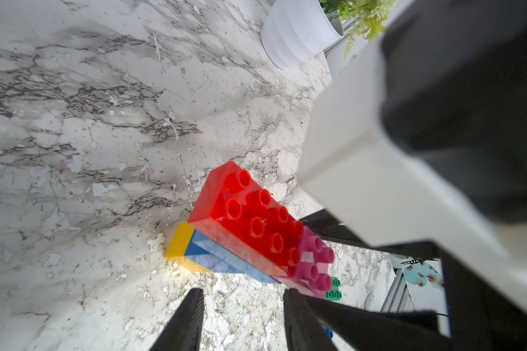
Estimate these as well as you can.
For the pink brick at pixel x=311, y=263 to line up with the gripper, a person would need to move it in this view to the left.
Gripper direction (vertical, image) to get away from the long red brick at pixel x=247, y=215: down.
